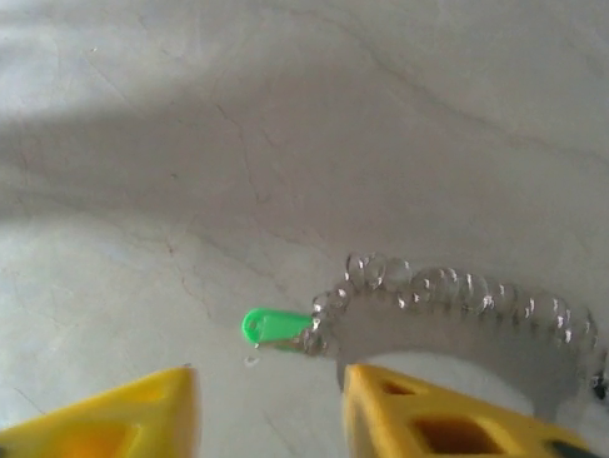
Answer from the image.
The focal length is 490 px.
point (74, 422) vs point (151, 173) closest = point (74, 422)
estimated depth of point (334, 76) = 37 centimetres
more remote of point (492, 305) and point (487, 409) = point (492, 305)
